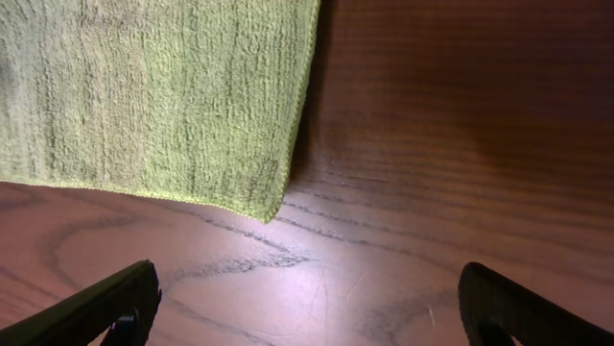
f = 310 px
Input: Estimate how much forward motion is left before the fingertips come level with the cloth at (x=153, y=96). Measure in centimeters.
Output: 10.3
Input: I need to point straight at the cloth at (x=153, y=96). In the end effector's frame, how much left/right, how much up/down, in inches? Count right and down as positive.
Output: -3.3, -1.5
